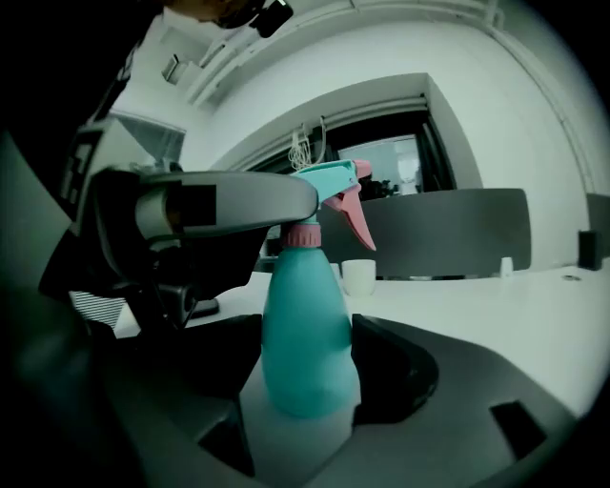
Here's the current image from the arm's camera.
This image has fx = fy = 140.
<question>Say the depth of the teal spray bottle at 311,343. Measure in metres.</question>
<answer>0.068 m</answer>
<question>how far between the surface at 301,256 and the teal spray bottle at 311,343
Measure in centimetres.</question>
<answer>4.8 cm</answer>
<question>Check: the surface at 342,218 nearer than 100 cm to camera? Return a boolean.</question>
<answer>true</answer>
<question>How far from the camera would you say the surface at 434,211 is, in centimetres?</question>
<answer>31.0 cm</answer>
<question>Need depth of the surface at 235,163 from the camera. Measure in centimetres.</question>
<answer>124.6 cm</answer>
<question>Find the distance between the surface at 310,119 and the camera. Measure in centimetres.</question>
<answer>82.1 cm</answer>
